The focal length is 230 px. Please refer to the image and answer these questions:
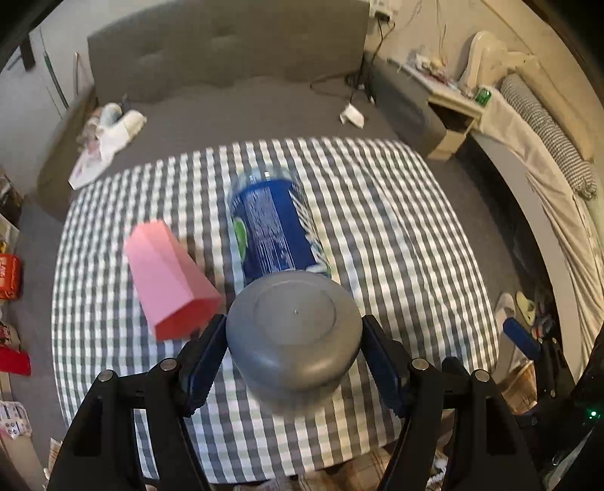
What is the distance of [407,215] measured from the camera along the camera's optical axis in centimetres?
27.3

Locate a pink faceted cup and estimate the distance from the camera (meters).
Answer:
[170,280], 0.153 meters

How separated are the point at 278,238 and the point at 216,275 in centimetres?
8.7

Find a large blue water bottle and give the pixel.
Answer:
[274, 230]

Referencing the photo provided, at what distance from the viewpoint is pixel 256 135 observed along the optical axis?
0.595m

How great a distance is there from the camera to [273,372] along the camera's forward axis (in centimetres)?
8.7

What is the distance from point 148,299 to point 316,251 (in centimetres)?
13.0

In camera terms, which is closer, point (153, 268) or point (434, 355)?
point (153, 268)

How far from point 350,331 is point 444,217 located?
0.926ft

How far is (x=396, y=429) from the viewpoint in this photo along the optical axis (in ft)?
0.556

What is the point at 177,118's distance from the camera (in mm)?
610

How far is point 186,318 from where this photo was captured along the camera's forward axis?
16.3 cm

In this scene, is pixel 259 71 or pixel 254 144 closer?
pixel 254 144

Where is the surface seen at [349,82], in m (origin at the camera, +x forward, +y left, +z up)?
(0.790, -0.247, 0.780)

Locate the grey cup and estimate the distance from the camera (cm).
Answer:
(293, 332), 9.6 cm

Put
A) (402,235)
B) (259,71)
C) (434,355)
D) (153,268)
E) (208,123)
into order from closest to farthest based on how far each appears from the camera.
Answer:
(153,268), (434,355), (402,235), (208,123), (259,71)

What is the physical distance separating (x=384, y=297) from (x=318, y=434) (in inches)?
6.00

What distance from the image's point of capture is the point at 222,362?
0.187 metres

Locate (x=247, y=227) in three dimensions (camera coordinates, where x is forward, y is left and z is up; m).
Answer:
(0.179, 0.036, 0.024)

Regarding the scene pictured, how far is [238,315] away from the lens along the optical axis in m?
0.103
